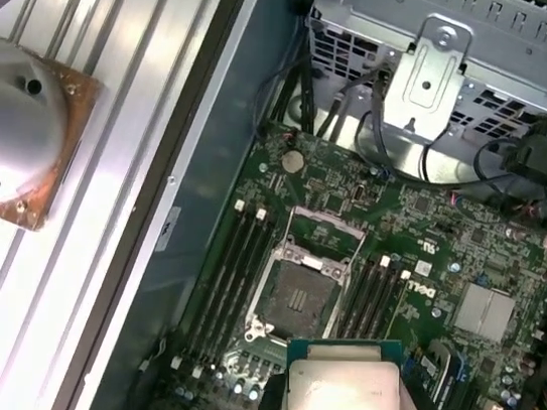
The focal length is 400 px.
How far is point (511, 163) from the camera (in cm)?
30.4
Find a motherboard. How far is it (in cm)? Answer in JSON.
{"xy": [327, 249], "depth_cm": 36.3}
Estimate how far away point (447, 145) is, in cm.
38.0
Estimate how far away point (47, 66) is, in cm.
37.5
